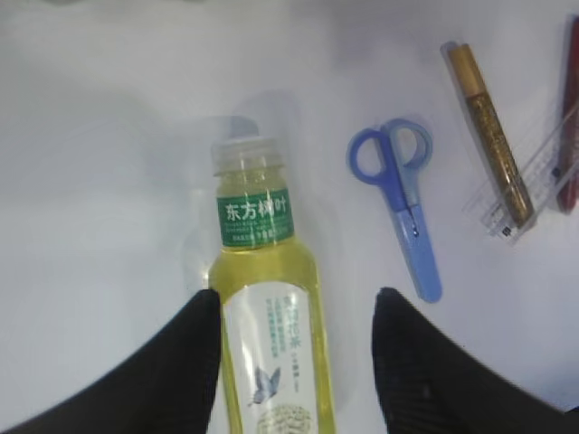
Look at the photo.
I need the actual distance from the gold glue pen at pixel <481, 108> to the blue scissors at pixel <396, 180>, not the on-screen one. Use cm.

6.8 centimetres

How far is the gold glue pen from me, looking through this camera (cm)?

28.0 centimetres

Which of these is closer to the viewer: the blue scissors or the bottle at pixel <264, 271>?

The bottle

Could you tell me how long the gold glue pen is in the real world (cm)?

12.0 centimetres

